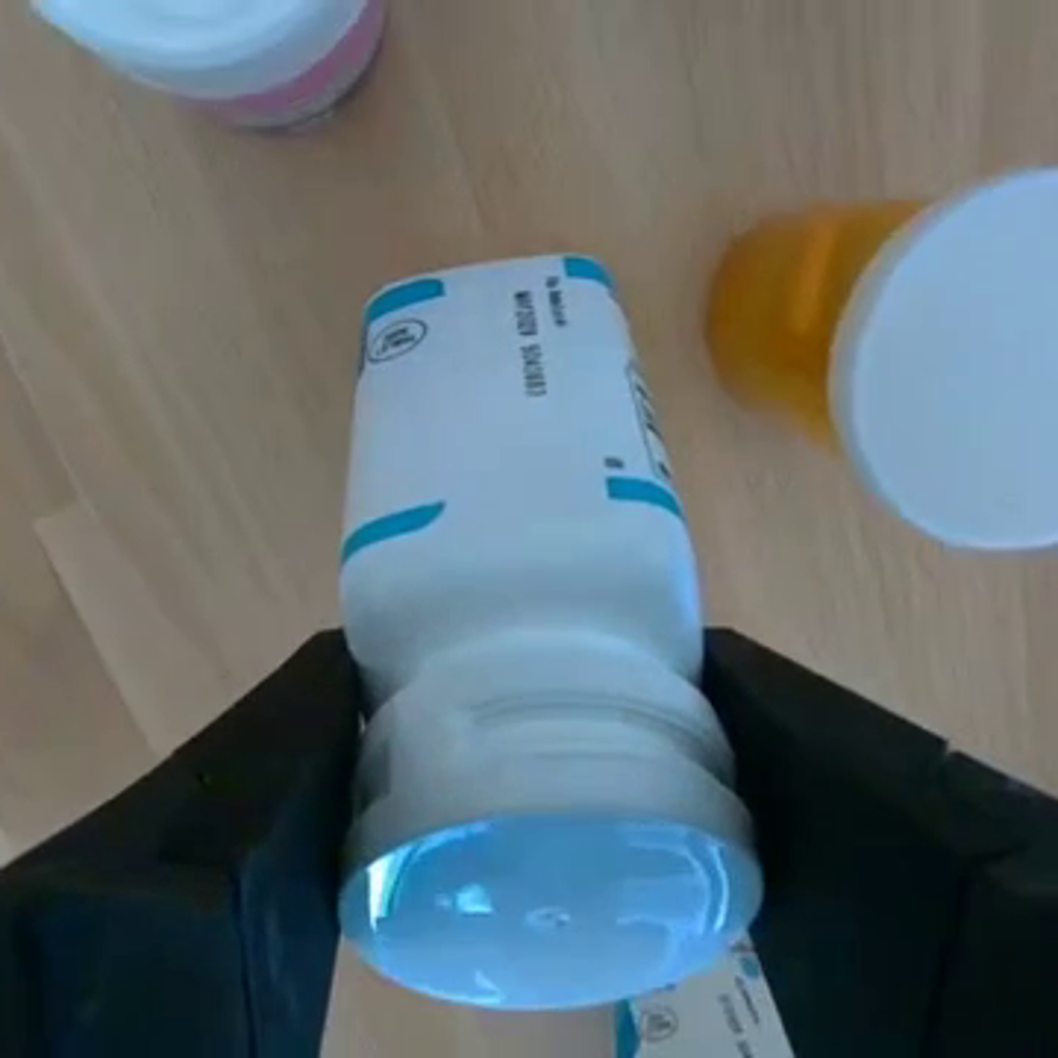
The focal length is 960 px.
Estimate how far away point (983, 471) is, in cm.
11.2
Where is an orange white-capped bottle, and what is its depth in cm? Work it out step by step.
Pixel: (974, 339)
Opposite edges: (949, 200), (1010, 547)
Size in the image = sqrt((1010 - 949)^2 + (547 - 200)^2) = 352 px
Physical size: about 4.2 cm
Depth = focal length * physical size / size in the image = 960 * 4.2 / 352 = 11.5 cm
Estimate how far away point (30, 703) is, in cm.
24.0
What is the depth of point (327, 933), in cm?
8.8
